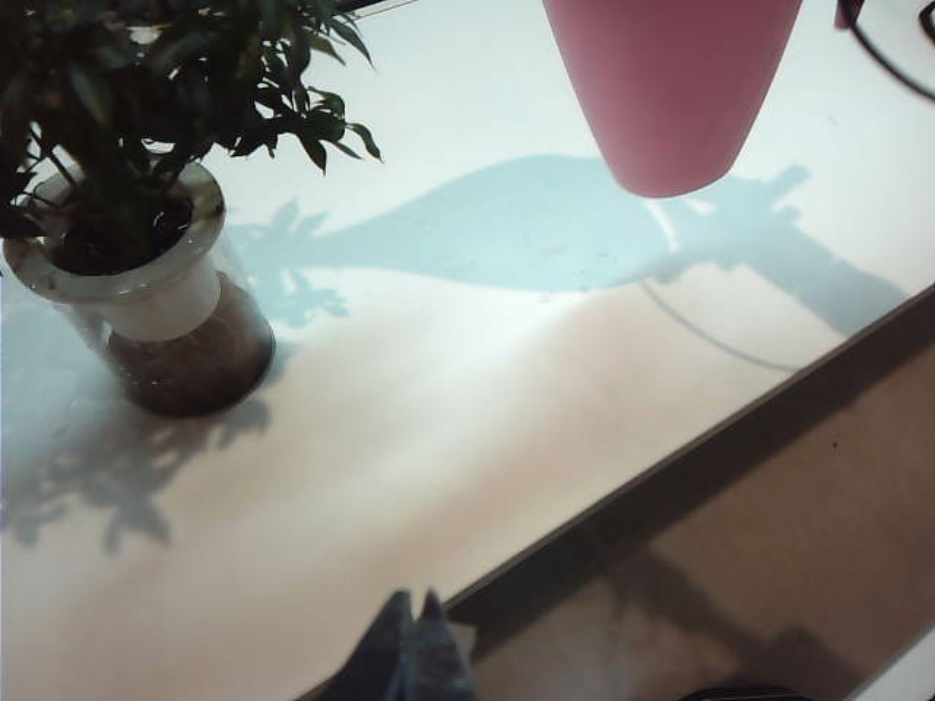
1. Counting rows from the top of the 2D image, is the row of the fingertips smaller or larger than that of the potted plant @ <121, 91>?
larger
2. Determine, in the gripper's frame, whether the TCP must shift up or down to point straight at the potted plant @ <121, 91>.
up
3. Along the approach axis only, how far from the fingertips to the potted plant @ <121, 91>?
245 millimetres
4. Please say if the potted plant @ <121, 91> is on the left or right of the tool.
left
